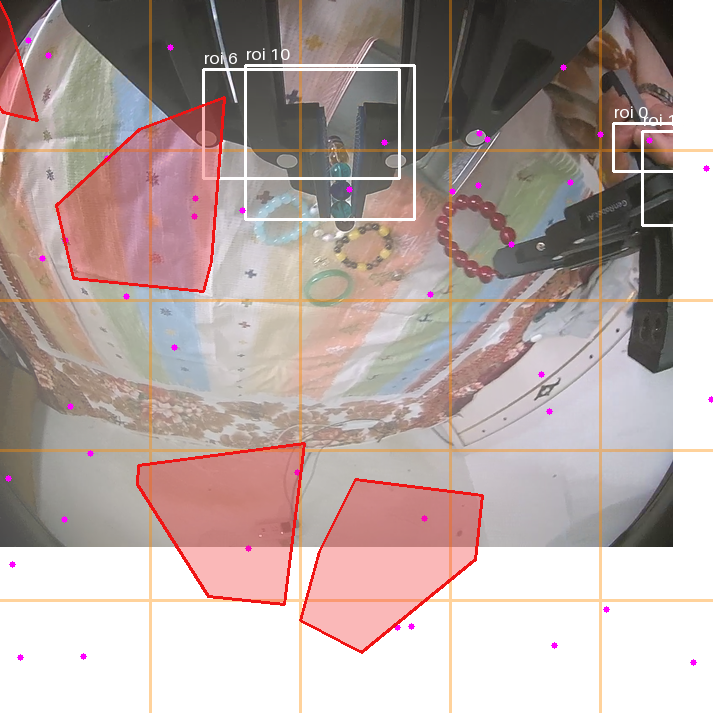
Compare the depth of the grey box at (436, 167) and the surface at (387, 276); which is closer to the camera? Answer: grey box at (436, 167)
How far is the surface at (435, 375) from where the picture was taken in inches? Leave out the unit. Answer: 29.3
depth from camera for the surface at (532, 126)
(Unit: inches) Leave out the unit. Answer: 8.7
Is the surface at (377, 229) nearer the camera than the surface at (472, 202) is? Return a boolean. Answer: false
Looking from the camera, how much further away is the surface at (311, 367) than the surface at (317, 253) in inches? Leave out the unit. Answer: 8.4
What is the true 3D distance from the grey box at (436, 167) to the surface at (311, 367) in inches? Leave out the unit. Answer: 18.8
